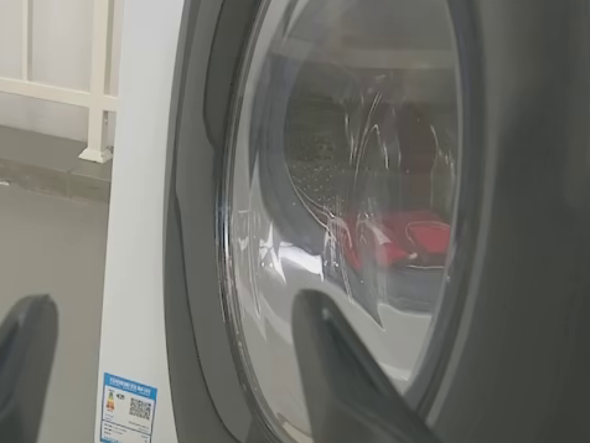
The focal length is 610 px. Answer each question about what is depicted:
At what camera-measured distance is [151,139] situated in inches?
22.50

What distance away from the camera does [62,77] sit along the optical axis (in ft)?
5.024

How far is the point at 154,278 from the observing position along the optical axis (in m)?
0.624

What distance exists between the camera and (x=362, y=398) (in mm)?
82

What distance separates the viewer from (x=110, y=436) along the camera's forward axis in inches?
28.06

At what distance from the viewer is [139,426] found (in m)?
0.698

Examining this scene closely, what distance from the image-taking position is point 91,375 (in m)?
0.885

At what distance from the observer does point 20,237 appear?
1274 mm
